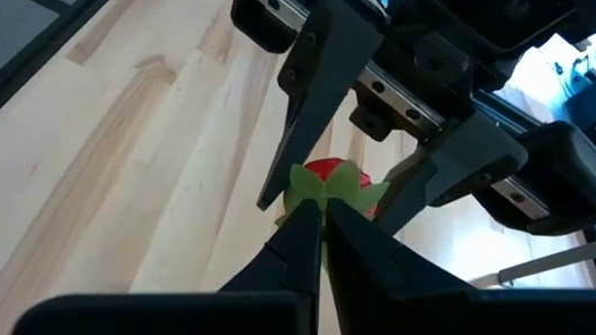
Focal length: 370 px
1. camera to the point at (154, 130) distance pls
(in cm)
Approx. 32.3 cm
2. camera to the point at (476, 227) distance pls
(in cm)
Approx. 45.9 cm
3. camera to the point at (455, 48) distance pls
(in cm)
Approx. 15.1 cm
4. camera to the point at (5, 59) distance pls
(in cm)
Approx. 28.9 cm
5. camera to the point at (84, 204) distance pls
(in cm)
Approx. 26.6 cm
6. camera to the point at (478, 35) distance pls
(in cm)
Approx. 15.1 cm
